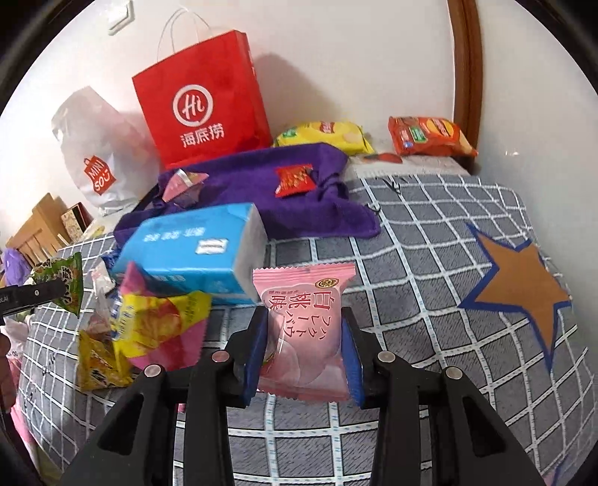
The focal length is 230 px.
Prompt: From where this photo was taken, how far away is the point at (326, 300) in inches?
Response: 4.4 inches

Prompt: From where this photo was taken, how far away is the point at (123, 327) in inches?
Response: 4.7 inches

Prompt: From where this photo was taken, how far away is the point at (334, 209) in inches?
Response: 9.1 inches

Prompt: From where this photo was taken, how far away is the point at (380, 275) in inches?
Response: 7.9 inches

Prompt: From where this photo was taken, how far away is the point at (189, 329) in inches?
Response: 6.5 inches

